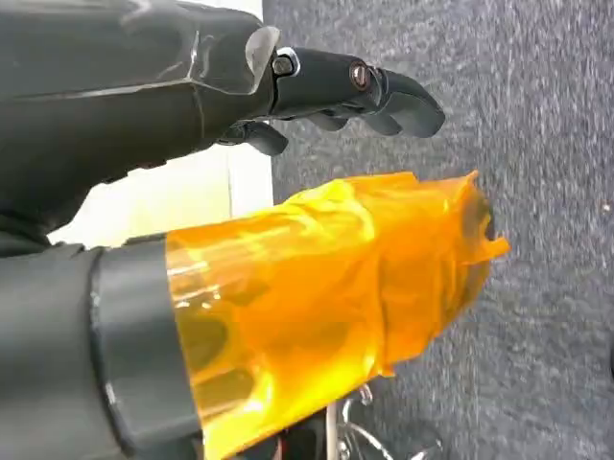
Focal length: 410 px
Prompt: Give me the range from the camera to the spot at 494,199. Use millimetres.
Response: 561 millimetres.

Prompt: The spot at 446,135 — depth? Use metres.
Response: 0.603 metres.

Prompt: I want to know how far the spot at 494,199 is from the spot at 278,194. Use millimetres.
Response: 493 millimetres.

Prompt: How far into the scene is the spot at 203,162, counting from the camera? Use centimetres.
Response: 87.9 centimetres.

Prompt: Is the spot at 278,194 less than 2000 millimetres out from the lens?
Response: Yes.

